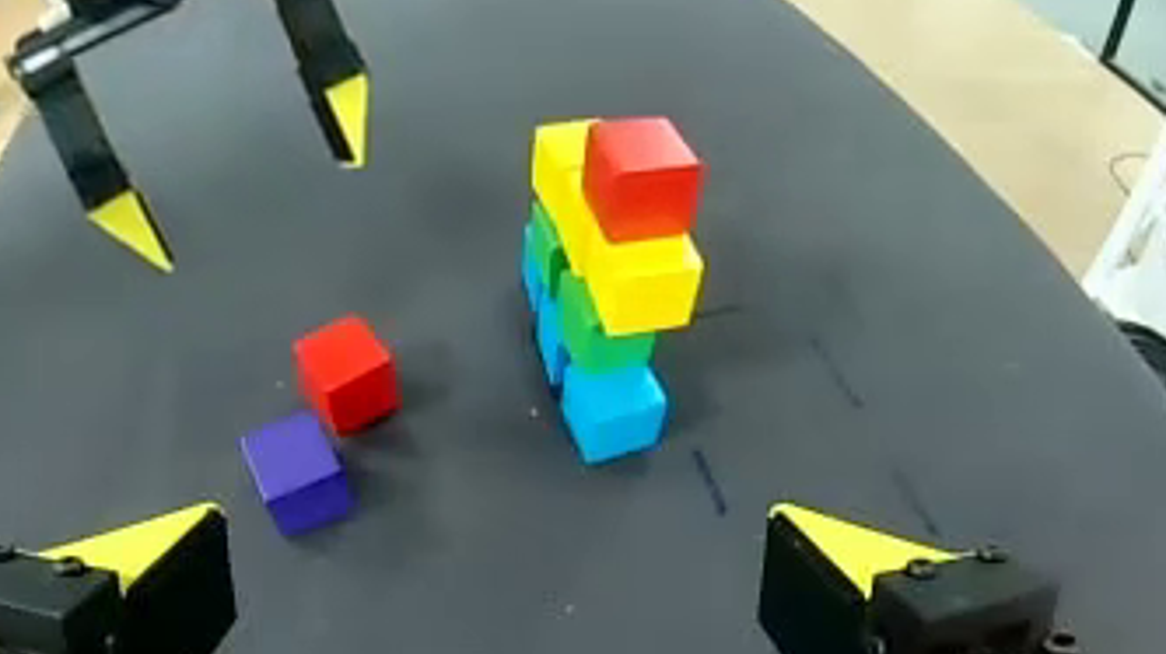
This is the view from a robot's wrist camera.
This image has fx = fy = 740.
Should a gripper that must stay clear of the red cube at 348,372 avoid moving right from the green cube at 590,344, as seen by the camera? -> no
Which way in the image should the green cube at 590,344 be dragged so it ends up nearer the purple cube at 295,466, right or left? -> left
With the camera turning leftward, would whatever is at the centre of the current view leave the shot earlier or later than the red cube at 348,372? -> earlier
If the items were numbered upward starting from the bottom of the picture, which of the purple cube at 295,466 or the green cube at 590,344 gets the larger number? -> the green cube
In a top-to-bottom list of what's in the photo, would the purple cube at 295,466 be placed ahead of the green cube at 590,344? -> no
